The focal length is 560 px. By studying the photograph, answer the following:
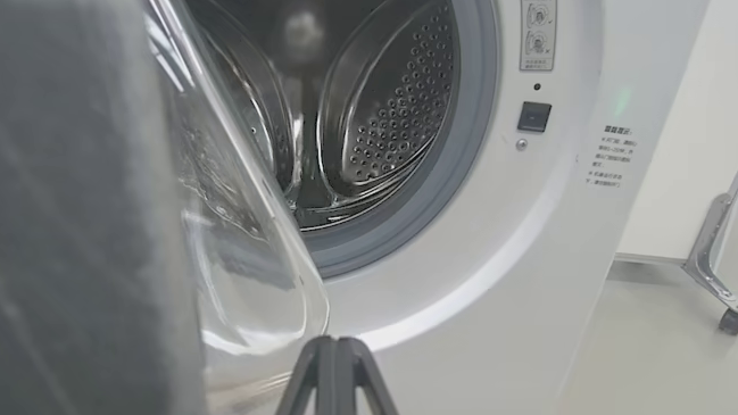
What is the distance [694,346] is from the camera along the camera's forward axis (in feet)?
3.48

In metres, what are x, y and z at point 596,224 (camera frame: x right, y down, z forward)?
(0.183, 0.015, 0.470)

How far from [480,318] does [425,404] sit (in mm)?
109

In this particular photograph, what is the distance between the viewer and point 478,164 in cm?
46.8

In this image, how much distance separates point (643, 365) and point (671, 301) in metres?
0.30

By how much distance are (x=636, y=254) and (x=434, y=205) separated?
918 mm

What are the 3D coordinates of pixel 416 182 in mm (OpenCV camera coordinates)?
(39, -20, 478)

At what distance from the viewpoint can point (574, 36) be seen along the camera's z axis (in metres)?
0.43

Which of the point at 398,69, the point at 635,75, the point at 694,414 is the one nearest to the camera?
the point at 635,75

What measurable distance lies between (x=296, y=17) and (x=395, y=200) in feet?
1.06

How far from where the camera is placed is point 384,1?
2.263 ft

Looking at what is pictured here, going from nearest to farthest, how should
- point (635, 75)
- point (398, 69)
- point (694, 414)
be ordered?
point (635, 75), point (398, 69), point (694, 414)

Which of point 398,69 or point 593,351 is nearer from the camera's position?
point 398,69

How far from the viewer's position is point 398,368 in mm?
514

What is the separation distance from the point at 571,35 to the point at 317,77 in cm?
36.9

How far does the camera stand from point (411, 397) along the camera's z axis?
0.53 m

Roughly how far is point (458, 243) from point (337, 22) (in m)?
0.35

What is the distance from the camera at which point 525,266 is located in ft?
1.58

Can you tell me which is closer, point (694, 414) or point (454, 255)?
point (454, 255)

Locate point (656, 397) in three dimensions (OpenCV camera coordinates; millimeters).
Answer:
(464, 306, 897)

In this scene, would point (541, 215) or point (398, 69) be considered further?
point (398, 69)

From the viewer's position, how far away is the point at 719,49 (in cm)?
108.4

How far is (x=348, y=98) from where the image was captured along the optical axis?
0.74m
